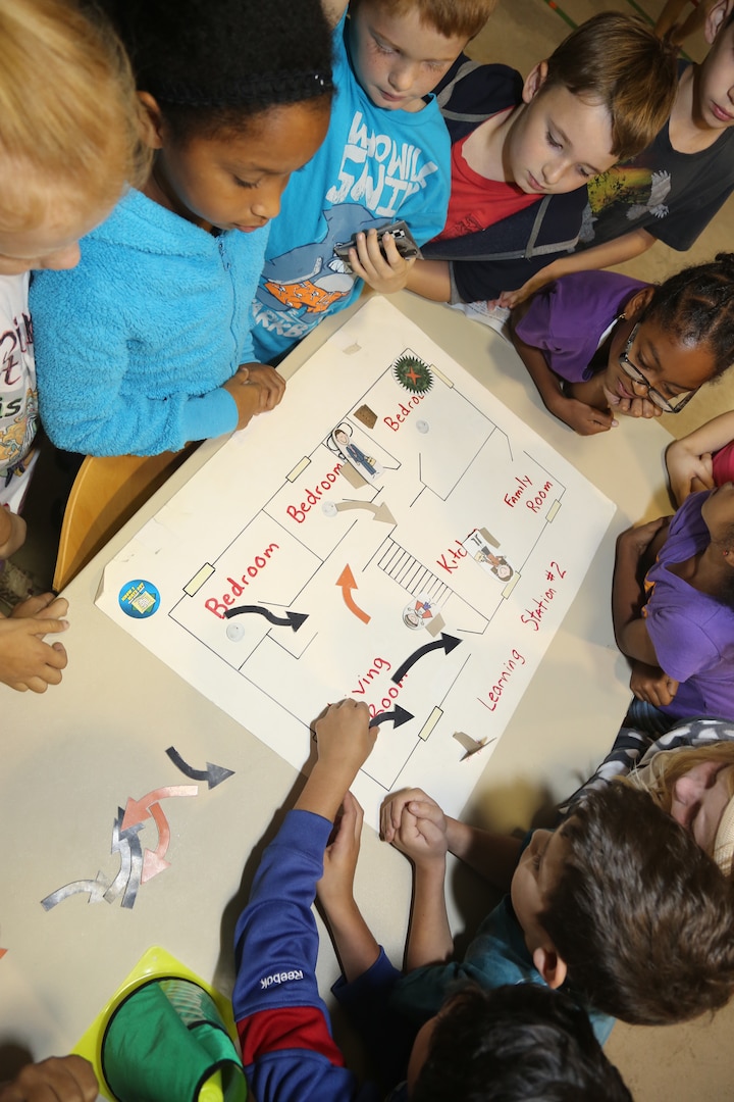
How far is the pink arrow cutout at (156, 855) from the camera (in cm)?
65.1
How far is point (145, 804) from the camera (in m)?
0.655
